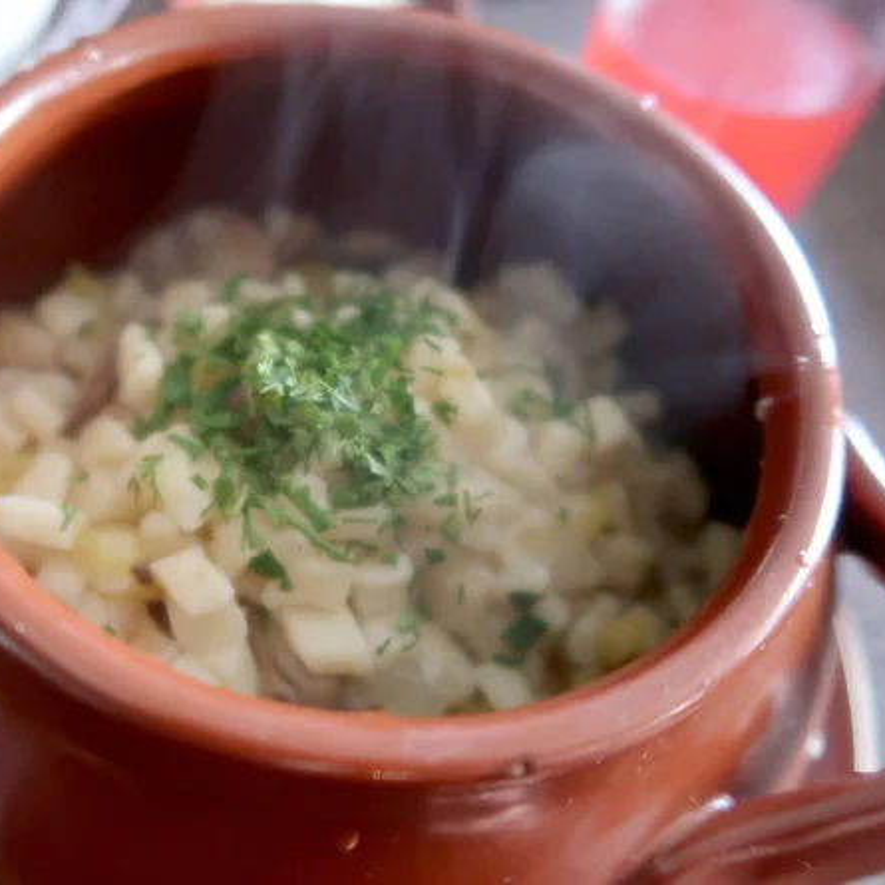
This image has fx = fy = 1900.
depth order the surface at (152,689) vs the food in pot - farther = food in pot
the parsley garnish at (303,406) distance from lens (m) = 0.246
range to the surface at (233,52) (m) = 0.263
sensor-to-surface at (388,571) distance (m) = 0.239
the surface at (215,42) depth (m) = 0.261
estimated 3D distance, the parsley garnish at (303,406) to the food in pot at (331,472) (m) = 0.009
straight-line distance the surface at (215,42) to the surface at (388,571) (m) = 0.078
